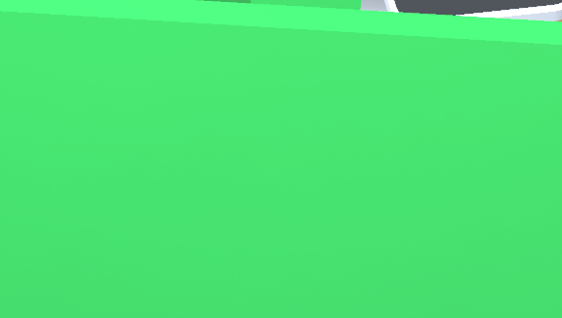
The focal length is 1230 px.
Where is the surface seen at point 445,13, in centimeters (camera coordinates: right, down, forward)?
(6.2, -5.5, 46.1)

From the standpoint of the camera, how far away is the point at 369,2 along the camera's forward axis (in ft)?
1.861

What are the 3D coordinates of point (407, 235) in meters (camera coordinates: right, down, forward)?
(0.028, 0.017, 0.273)

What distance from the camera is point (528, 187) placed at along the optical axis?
0.262m

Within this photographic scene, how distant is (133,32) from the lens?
25.2 cm

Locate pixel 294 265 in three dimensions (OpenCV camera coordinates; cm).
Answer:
(0.3, 2.4, 28.2)

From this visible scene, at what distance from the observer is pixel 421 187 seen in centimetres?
26.6

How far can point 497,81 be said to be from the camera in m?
0.249

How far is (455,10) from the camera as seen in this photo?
0.462m

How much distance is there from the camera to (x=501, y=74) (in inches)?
9.76

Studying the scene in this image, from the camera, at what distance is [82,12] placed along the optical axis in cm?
25.3

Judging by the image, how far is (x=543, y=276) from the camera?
27.5 centimetres
